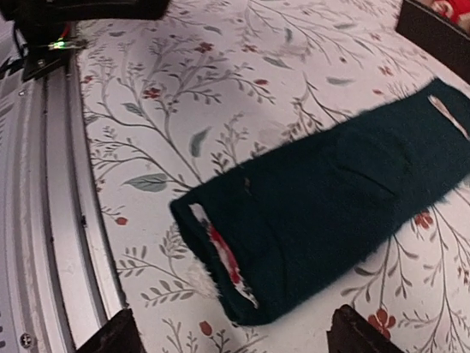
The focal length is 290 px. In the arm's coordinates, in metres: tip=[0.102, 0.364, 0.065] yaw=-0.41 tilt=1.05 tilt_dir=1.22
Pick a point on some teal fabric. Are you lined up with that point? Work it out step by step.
Teal fabric: at (300, 212)
Going straight down, the gripper lands at: (245, 332)
Error right in the picture: about 0.035 m
Error up in the picture: about 0.061 m
Picture right, in the arm's axes = (cos(yaw), sin(yaw)) = (cos(-0.41), sin(-0.41)) = (0.917, -0.399)
Picture up, in the arm's axes = (-sin(yaw), cos(yaw)) = (0.399, 0.917)
Move = error right * picture right + error up * picture up = 0.035 * (0.917, -0.399) + 0.061 * (0.399, 0.917) = (0.056, 0.042) m
Target = tip + move = (0.102, 0.364) + (0.056, 0.042) = (0.158, 0.406) m
Length of the move = sqrt(0.056^2 + 0.042^2) = 0.070 m
Lined up (within 0.02 m)? 0.070 >= 0.02, so no
